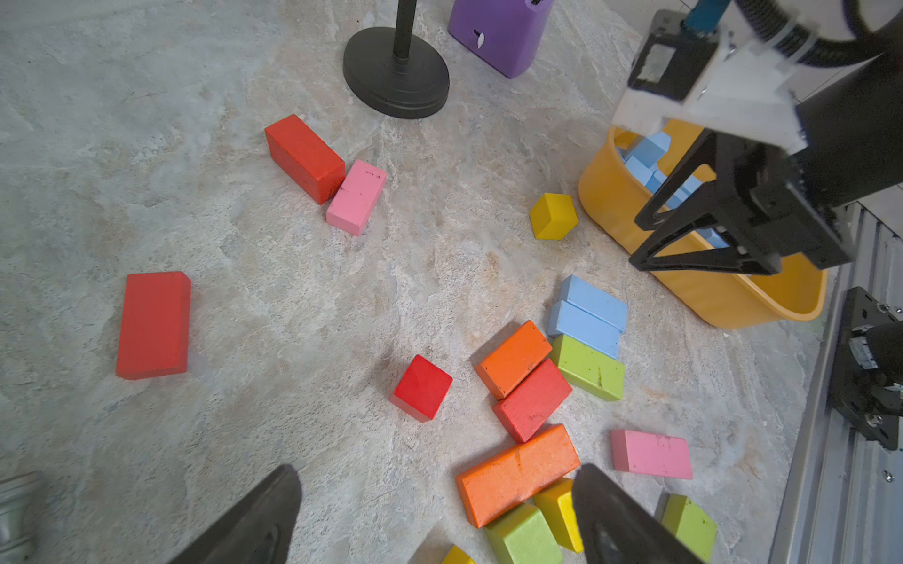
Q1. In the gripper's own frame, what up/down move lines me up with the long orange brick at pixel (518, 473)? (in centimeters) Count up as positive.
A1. -10.5

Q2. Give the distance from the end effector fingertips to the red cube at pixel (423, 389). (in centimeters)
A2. 10.1

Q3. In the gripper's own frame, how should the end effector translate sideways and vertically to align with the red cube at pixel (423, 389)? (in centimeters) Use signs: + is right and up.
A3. (-1.0, -5.0)

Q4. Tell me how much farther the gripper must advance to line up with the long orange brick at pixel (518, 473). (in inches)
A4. 2.9

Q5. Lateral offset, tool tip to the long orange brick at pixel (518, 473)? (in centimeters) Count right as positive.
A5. 5.1

